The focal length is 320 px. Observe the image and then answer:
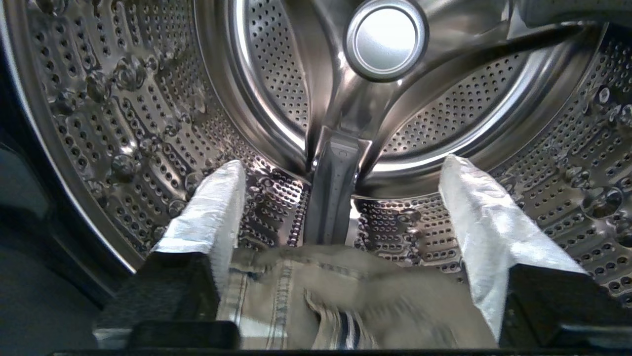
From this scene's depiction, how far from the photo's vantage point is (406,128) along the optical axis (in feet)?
1.970

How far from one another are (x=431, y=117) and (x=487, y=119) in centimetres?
9.2

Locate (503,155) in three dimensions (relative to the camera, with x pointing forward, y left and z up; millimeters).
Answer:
(521, -303, 37)

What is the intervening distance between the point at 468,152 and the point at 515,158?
0.240ft

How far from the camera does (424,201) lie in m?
0.580

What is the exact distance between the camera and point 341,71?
52.4cm

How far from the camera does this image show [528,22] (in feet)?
1.438

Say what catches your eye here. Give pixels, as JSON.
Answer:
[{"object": "pale crumpled denim garment", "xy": [356, 301]}]

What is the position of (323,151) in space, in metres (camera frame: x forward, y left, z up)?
(0.596, -0.009, 0.048)

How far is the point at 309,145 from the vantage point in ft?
1.971

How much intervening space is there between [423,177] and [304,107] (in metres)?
0.255

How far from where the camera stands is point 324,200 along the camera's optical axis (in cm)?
55.6

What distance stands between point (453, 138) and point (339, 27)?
0.279 m

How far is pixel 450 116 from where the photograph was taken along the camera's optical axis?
1.846 ft

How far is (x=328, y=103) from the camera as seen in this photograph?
56.7 centimetres
